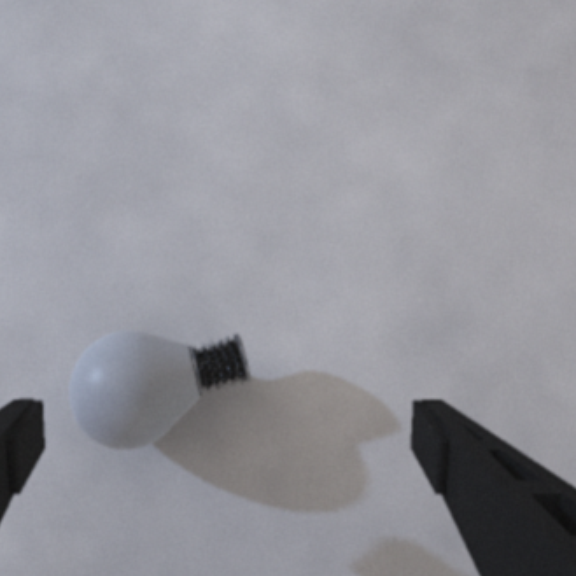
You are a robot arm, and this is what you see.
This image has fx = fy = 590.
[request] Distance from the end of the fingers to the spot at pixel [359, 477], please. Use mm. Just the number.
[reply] 61
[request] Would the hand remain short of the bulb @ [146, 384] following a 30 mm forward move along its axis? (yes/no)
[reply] no
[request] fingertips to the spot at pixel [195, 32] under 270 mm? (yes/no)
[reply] yes
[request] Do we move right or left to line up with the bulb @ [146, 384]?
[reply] left
